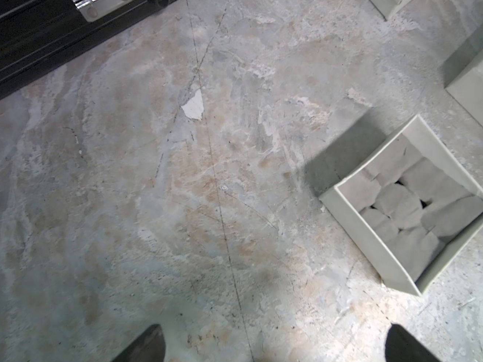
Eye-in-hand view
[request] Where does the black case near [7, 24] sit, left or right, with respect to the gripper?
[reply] left
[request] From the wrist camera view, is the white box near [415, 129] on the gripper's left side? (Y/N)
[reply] N
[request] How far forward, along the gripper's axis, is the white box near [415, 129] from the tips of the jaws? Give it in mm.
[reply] about 95mm
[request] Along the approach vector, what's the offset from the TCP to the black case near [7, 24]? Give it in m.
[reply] about 0.094m
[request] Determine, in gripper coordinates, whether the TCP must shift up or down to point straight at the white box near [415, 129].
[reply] up
